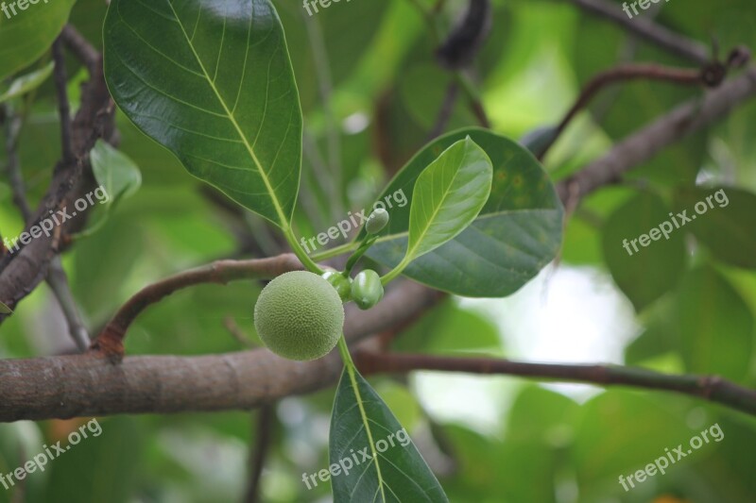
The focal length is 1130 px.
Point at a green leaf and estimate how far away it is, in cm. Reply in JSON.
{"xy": [490, 234], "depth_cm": 60.6}
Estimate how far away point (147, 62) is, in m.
0.524
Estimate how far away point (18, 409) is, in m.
0.488
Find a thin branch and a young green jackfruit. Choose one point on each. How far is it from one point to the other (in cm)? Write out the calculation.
Thin branch: at (182, 282), depth ≈ 52.8 cm
Young green jackfruit: at (300, 316), depth ≈ 47.6 cm
Gap in the image plane ≈ 6.0 cm
Depth gap = 52.8 − 47.6 = 5.2 cm
Straight-line distance = √(gap in the image plane² + depth gap²) = √(6.0² + 5.2²) = 7.9 cm
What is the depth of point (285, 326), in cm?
48.0
